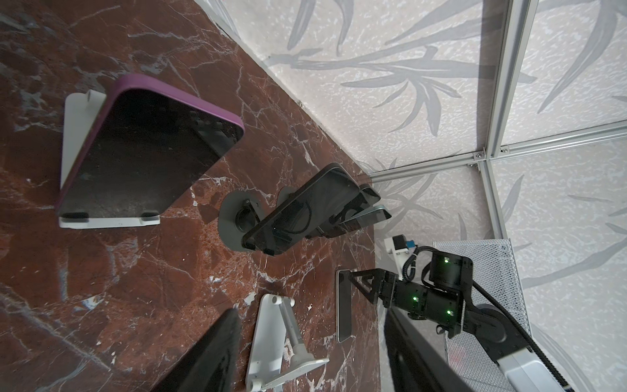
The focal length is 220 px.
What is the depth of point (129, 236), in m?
0.212
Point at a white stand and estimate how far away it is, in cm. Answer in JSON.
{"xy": [275, 317], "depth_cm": 34.7}
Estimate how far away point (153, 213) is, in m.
0.212
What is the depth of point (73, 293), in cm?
17.8
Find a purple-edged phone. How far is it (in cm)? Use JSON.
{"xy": [159, 135], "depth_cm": 12.8}
